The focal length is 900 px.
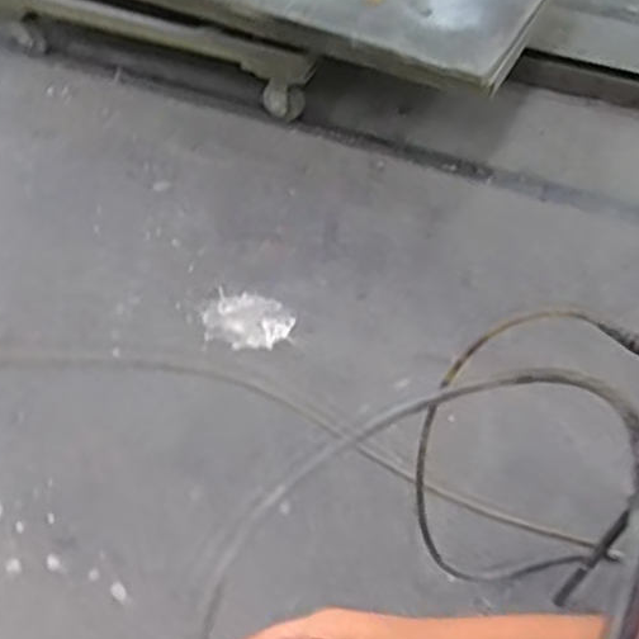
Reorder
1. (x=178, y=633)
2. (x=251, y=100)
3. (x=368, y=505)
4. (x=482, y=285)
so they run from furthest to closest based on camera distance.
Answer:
(x=251, y=100) → (x=482, y=285) → (x=368, y=505) → (x=178, y=633)

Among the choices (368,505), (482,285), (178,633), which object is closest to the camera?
(178,633)

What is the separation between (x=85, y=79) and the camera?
2.460 metres

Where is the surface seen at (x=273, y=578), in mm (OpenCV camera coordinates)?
(-80, 442, 1582)

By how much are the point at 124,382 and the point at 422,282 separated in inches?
27.45

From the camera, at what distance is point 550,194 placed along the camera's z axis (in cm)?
224.8

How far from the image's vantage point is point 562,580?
1580 millimetres

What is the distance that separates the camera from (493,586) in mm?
1558

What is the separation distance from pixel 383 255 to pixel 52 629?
1048mm

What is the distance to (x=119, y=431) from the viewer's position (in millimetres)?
1770

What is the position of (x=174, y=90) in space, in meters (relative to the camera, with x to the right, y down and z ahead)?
(-0.405, -0.640, 2.470)

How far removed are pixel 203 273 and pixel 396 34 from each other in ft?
2.211

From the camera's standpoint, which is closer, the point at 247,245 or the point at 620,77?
the point at 247,245

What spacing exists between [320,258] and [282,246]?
96 millimetres

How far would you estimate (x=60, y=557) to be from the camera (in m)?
1.601

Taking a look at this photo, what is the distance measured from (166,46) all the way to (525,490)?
4.764 ft

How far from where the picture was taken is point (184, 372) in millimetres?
1843

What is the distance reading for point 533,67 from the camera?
2442mm

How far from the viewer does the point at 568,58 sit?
250.8 cm

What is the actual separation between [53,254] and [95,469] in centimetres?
50.5

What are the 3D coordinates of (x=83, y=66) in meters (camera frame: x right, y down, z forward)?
(-0.666, -0.713, 2.486)

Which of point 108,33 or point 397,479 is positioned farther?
point 108,33

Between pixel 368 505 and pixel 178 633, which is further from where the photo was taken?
pixel 368 505
